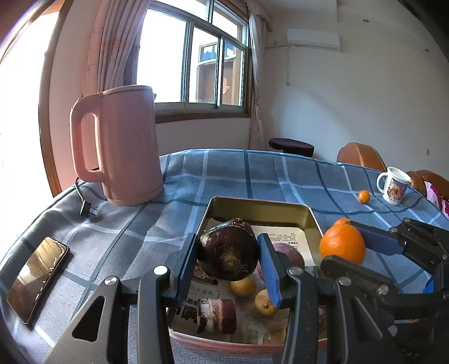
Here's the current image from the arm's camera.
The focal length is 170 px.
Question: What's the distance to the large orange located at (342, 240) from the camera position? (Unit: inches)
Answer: Around 3.7 inches.

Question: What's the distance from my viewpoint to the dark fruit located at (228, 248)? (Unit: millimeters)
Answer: Roughly 103 millimeters from the viewpoint.

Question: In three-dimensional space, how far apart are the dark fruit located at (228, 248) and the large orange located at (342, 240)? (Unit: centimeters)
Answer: roughly 7.7 centimeters

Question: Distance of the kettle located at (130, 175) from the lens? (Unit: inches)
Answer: Depth: 11.3 inches.

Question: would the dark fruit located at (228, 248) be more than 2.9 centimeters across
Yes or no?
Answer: Yes

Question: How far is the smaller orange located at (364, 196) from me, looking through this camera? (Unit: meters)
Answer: I'd say 0.339 meters.

